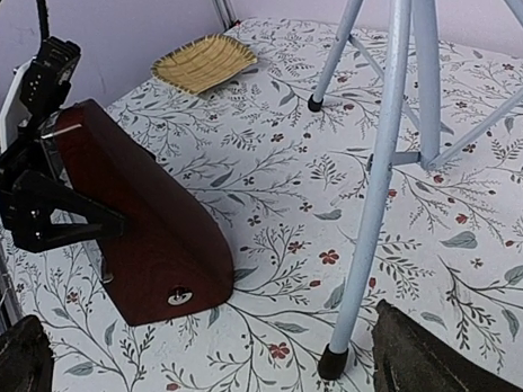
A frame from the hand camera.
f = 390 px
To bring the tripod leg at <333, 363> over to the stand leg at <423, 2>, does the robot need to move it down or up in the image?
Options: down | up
up
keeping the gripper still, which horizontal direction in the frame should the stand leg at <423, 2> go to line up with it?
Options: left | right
left
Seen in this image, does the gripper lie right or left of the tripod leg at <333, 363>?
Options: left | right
left
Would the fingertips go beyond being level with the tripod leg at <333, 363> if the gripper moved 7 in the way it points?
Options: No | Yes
Yes
